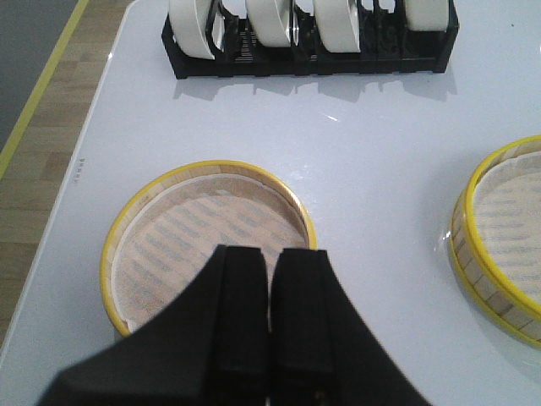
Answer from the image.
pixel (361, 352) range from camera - 0.076 meters
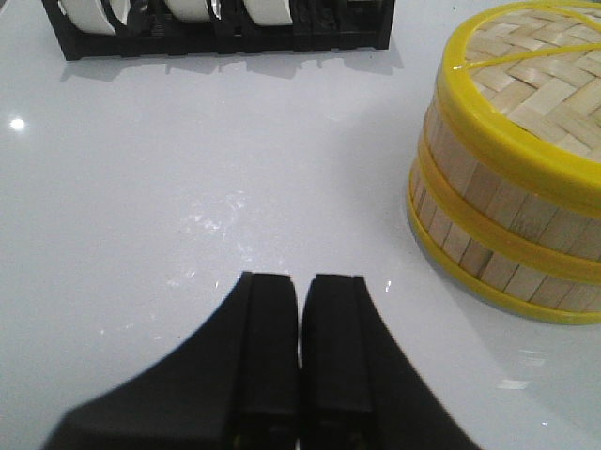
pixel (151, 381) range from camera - 0.070 meters
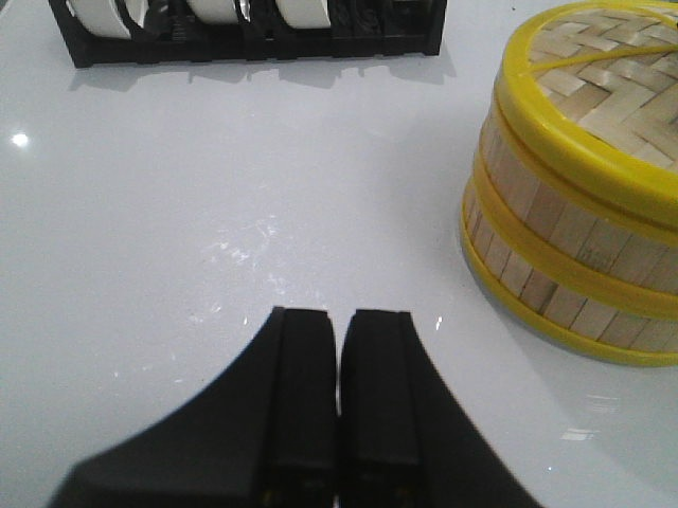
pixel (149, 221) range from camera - 0.421 meters
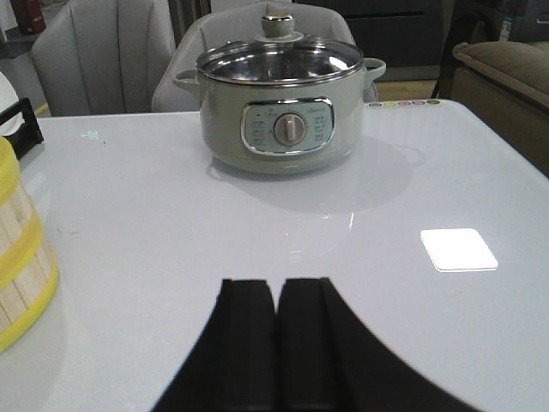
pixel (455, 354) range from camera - 0.344 meters
